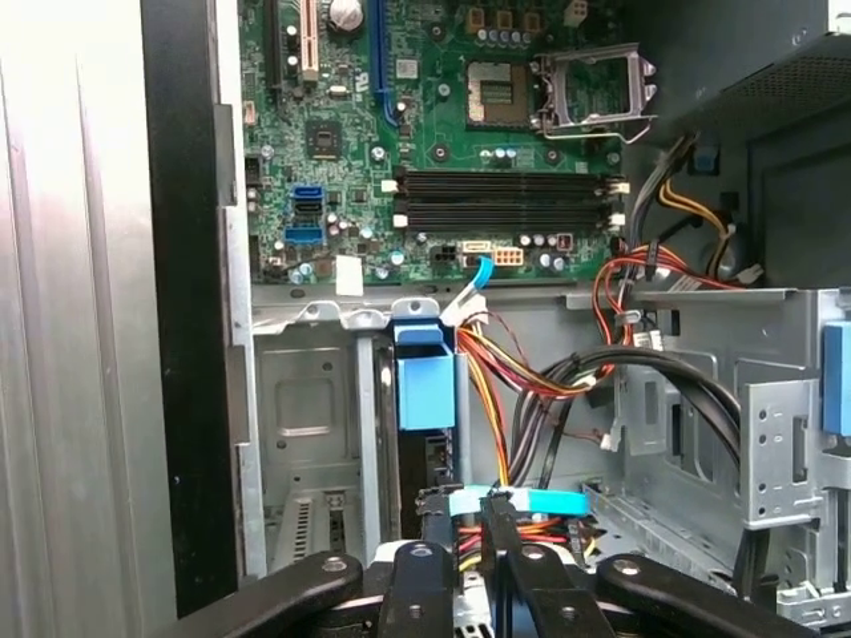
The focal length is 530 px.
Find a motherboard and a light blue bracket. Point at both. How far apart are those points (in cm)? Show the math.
Motherboard: at (400, 156), depth ≈ 33.1 cm
Light blue bracket: at (838, 332), depth ≈ 21.3 cm
Offset in the image plane ≈ 21.5 cm
Depth offset = 33.1 − 21.3 = 11.8 cm
Straight-line distance = √(offset in the image plane² + depth offset²) = √(21.5² + 11.8²) = 24.5 cm
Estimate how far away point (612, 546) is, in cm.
29.4
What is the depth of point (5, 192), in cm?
30.7
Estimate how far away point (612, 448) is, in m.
0.321
